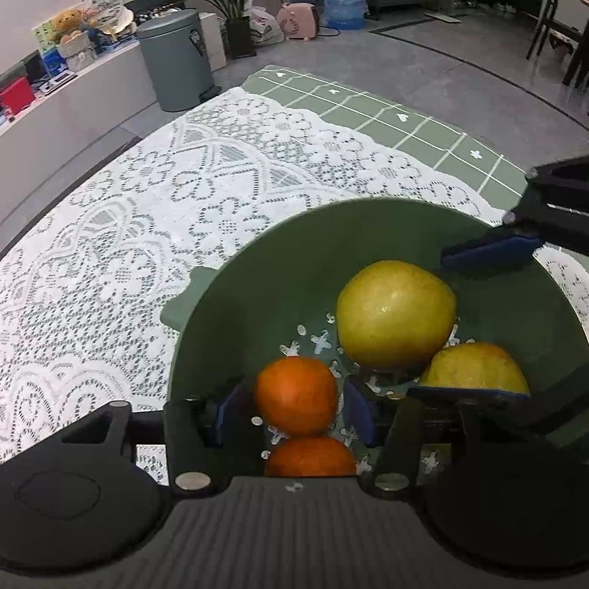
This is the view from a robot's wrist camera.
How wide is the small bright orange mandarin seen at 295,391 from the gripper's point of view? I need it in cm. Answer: I'd put it at 4.0 centimeters.
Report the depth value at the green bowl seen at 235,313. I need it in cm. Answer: About 16.2 centimeters from the camera.
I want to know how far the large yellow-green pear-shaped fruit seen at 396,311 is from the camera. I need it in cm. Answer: Looks like 16.1 centimeters.
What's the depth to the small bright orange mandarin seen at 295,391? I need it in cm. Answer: It's about 15.2 centimeters away.
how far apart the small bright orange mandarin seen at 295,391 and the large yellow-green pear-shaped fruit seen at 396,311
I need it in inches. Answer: Looks like 2.4 inches.
